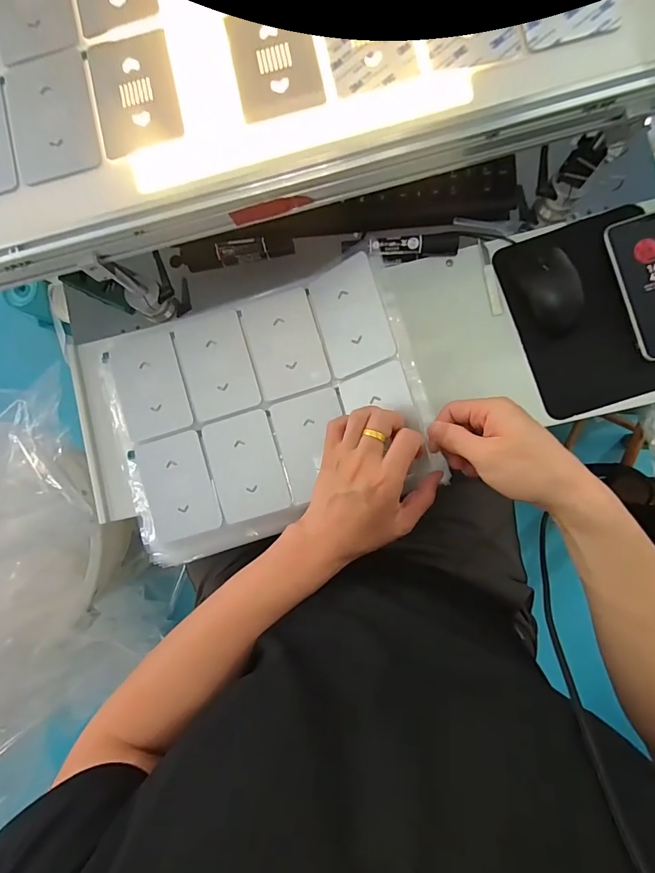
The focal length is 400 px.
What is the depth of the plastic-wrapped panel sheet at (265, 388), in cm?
44.6
